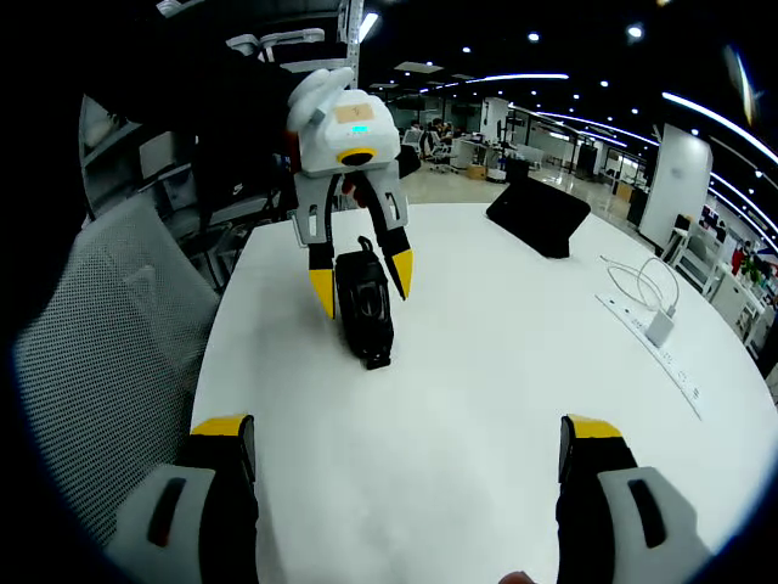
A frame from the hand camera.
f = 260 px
what is distance of the tape measure to the camera
(Unit: inches)
~8.8 inches
Exceeds 3 inches in width: the tape measure?
no
what length is the tape measure
(Unit: inches)
~4.4 inches
